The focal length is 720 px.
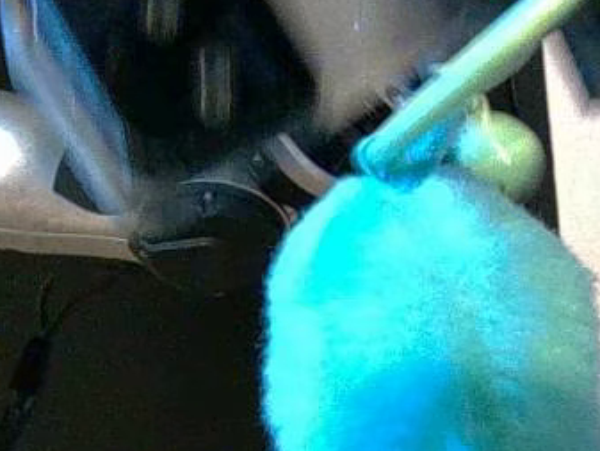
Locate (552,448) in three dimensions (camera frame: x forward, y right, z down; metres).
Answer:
(0.063, 0.023, 0.021)

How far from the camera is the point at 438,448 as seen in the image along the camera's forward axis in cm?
6.1

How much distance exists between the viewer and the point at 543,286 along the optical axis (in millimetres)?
69

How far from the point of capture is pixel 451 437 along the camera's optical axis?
61 millimetres

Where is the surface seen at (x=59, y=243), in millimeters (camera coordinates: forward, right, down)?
(279, -89, 7)

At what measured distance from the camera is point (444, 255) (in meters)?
0.07

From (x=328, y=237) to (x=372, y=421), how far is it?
0.02 m

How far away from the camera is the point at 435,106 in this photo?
0.259ft

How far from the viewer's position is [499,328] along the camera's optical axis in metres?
0.07

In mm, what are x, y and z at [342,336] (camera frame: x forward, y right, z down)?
(68, 4, 11)

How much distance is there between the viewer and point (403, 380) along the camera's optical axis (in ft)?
0.21

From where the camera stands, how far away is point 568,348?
2.63 inches

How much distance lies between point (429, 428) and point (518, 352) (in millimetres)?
12

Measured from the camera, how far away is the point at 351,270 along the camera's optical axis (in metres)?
0.07
